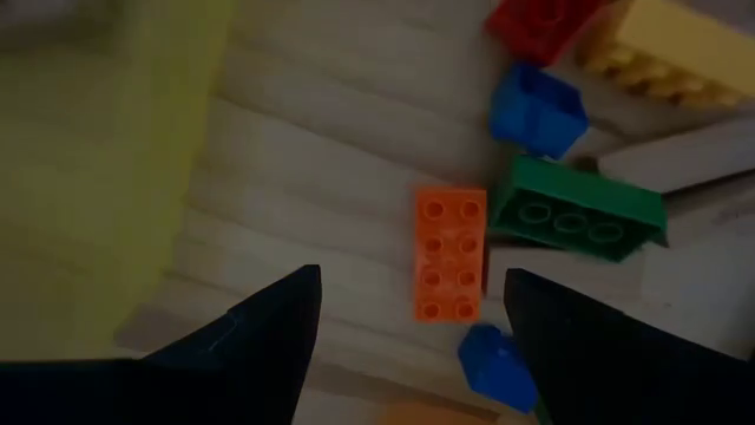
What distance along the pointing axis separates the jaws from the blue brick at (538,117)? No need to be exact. Approx. 6 centimeters.
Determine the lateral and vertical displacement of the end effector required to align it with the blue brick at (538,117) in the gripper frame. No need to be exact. 5 centimeters to the right, then 4 centimeters up.
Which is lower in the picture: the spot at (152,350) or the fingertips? The spot at (152,350).
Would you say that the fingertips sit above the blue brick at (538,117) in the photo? No.
